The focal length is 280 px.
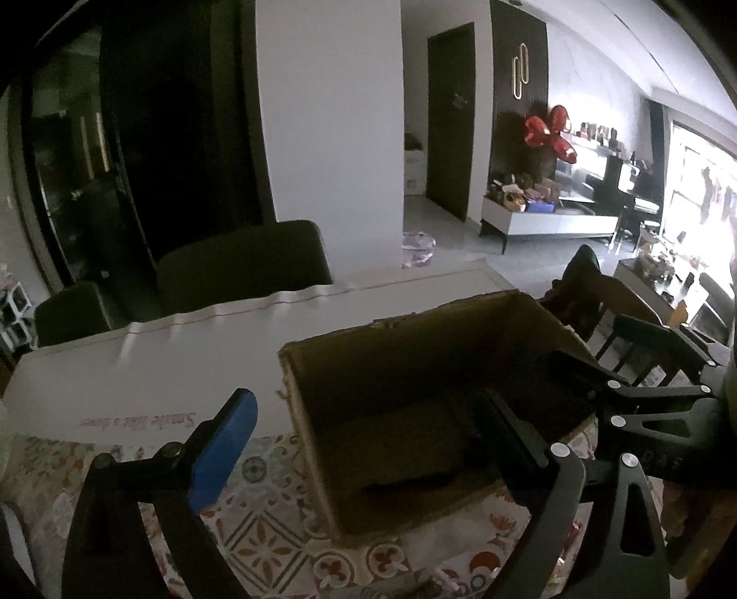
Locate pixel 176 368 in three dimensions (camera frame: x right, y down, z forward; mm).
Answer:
(-308, 89, 383)

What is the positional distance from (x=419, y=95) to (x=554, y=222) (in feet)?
7.214

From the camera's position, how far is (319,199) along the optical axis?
1.165 metres

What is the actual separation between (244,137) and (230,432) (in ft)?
4.175

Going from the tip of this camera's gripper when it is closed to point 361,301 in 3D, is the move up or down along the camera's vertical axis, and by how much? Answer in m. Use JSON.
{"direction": "up", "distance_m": 0.056}

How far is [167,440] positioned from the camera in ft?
0.929

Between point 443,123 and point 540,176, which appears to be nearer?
point 540,176

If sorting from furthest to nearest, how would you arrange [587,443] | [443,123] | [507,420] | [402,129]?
[443,123] > [402,129] > [587,443] > [507,420]

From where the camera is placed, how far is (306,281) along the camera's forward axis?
0.557m

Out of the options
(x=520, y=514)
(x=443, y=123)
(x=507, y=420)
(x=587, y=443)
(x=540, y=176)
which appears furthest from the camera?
(x=443, y=123)

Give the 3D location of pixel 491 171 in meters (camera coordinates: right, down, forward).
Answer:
(1.080, -1.217, 2.032)

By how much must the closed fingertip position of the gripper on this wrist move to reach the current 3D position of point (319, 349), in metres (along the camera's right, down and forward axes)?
(-0.034, -0.007, 0.083)

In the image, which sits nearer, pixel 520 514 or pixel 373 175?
pixel 520 514

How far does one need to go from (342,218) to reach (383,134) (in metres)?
0.436

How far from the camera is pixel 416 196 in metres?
3.318

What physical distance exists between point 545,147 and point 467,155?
2.517 ft

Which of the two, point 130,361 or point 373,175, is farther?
point 373,175

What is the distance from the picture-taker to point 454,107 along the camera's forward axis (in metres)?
2.189

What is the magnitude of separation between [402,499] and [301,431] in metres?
0.155

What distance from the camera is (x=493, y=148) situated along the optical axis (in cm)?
190.0

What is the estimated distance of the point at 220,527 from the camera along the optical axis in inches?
8.19

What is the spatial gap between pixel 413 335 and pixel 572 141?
3.101 meters

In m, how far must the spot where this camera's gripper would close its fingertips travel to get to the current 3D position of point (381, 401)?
0.172

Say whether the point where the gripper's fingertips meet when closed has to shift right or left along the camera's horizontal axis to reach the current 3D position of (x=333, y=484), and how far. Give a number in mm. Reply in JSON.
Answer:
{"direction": "left", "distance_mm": 32}

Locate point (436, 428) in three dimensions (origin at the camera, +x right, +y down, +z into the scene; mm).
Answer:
(81, 130, 295)

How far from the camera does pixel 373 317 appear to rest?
1.525 feet

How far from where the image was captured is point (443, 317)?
0.238m
